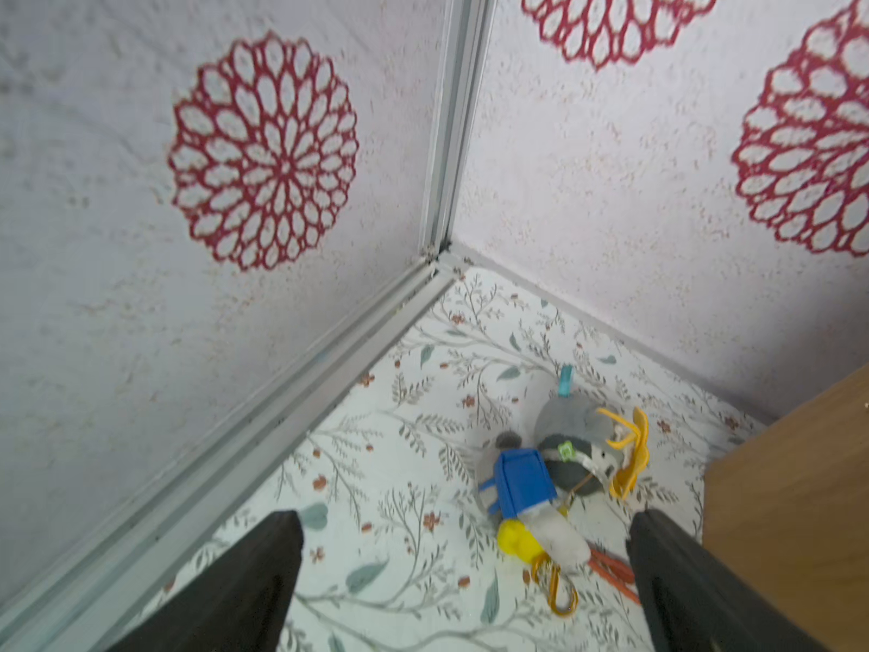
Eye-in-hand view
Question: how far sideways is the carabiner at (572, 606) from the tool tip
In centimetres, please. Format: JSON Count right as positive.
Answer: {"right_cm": 7.3}

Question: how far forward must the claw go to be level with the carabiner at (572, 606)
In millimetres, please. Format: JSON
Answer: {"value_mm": 91}

